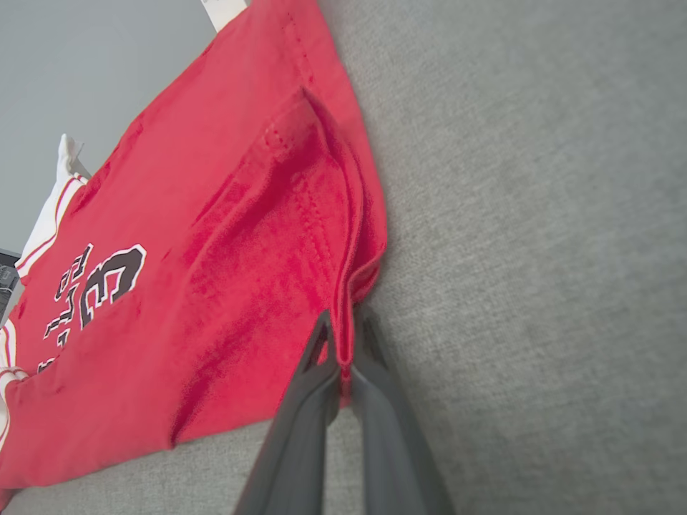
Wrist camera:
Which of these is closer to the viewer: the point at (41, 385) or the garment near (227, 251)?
The garment near (227, 251) is in front.

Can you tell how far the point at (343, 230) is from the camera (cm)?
The point at (343, 230) sits about 10.5 cm away.

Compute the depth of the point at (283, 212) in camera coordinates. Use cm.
Looks like 11.3 cm.

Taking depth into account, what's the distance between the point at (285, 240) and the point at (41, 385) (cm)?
~21.8 cm

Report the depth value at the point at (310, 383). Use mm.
74 mm or so.

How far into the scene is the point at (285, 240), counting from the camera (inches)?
4.4 in or so.

